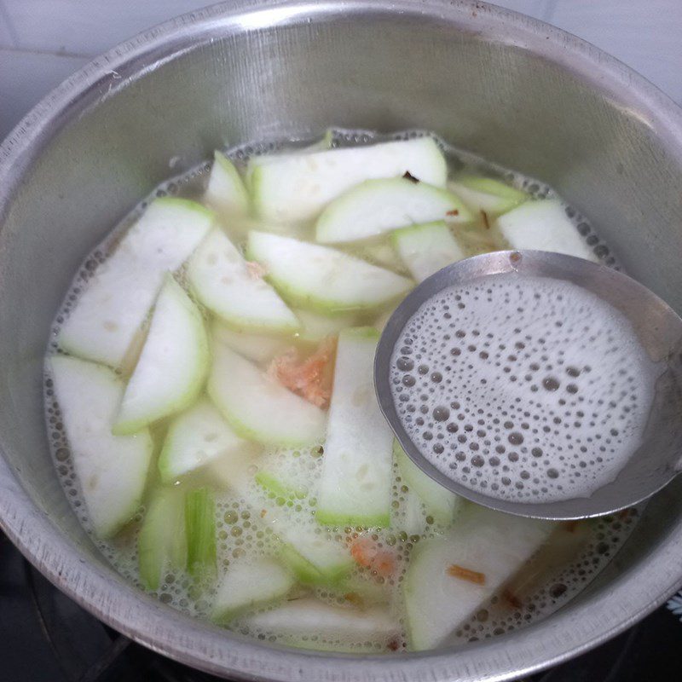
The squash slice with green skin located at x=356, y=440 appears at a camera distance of 334 mm.
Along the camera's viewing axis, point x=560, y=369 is 334 mm out.
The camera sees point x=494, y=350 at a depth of 338 mm.
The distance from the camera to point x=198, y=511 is 325 mm.
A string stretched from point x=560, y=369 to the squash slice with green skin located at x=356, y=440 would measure 66 mm.
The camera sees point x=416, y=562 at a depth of 319 mm.
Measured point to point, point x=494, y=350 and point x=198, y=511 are 103 mm apart.
